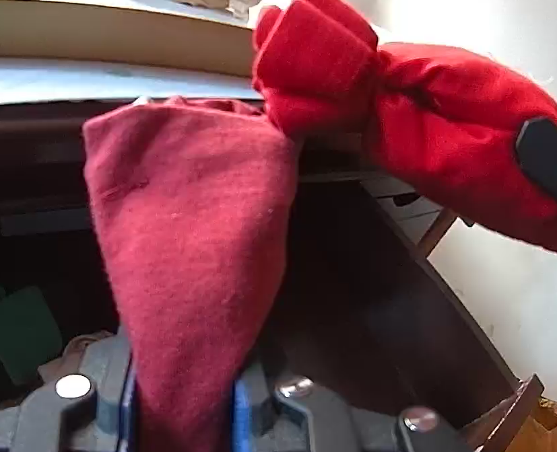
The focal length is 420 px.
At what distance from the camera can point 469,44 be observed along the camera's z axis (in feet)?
2.77

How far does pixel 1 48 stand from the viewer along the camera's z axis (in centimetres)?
13.1

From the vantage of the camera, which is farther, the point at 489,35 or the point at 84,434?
the point at 489,35

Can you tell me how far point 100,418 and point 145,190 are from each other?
0.05 meters

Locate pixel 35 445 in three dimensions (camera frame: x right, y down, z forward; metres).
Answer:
(-0.039, 0.039, 0.054)

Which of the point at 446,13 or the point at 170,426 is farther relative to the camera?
the point at 446,13

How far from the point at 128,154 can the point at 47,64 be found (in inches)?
3.59

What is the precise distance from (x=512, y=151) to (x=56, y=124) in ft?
0.54

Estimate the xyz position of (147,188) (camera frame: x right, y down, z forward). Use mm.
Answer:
(-31, -9, 96)

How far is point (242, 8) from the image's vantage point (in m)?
0.32

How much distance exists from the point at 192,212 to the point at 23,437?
0.06 m

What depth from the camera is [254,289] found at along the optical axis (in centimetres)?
9.3

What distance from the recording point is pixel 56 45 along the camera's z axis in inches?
5.70

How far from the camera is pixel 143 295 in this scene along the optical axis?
87mm

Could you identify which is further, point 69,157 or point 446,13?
point 446,13

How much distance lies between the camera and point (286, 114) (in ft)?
0.43

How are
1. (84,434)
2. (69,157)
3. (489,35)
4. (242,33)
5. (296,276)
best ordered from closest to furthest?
(84,434) < (69,157) < (242,33) < (296,276) < (489,35)

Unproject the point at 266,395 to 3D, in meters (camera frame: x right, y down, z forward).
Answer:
(-0.001, 0.034, 0.079)

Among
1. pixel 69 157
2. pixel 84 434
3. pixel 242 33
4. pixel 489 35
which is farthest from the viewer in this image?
pixel 489 35

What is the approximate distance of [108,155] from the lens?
0.09 meters

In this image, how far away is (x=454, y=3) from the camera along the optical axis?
821mm

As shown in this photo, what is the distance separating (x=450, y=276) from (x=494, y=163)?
1.11m
